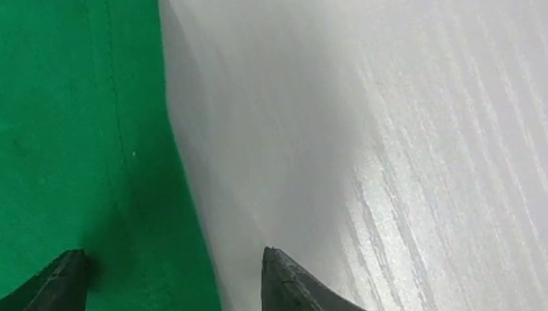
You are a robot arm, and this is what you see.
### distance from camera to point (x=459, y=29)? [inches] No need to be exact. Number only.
6

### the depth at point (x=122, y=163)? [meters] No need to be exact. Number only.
0.14

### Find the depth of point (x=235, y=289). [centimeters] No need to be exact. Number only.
15

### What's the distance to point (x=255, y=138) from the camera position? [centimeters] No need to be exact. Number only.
15

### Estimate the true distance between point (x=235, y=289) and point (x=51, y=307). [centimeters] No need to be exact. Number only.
6

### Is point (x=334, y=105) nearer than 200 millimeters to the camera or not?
yes

